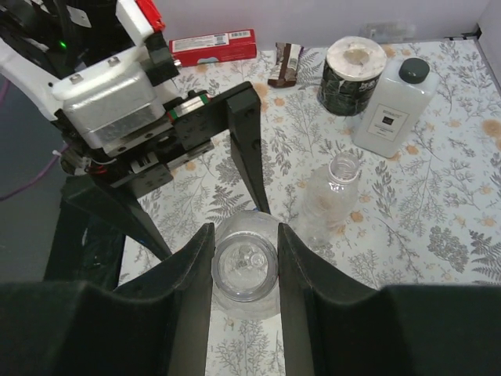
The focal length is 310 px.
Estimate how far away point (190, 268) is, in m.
0.091
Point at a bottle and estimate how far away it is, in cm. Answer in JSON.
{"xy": [405, 88], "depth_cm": 41.3}
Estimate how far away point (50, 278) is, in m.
0.491
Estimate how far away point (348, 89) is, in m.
0.529
